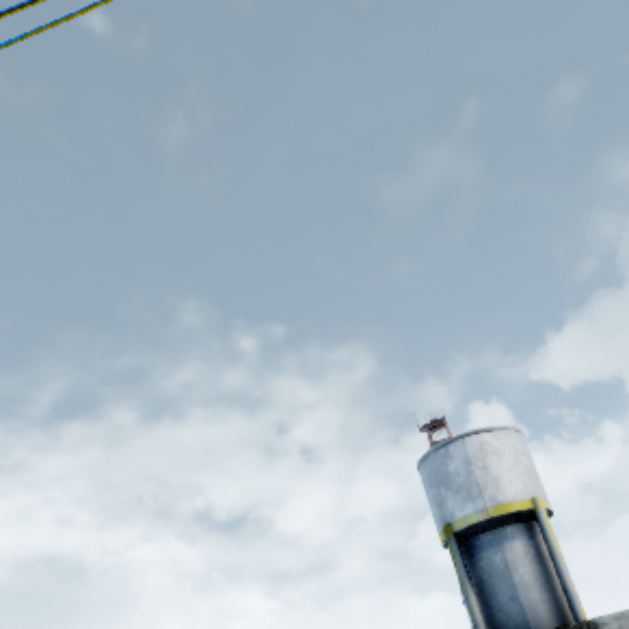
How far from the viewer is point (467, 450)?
2441 centimetres

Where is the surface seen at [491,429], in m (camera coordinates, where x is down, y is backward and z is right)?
(4.32, -24.78, 6.36)

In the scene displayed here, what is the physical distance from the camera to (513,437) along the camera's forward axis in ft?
81.8

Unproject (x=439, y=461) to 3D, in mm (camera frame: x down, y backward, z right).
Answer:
(5537, -24837, 4574)

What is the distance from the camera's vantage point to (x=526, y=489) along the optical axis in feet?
77.4

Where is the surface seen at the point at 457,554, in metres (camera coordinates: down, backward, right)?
(8.49, -23.13, 5.01)

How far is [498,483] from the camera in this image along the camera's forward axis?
23.5 metres

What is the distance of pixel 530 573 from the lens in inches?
870

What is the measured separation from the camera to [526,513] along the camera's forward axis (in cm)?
2312

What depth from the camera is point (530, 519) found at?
23337 millimetres

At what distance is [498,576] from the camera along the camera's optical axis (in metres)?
22.3

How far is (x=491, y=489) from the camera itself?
2344 cm
